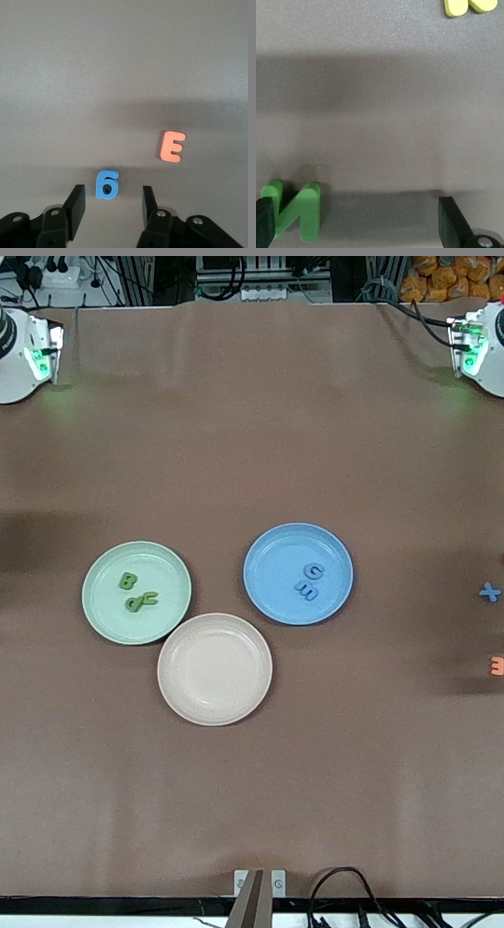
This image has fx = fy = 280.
Prompt: I need to know whether the green letter at 293,209 is less than 71 mm from the hand's fingertips. Write 1 for yes and 0 for no.
Response: 1

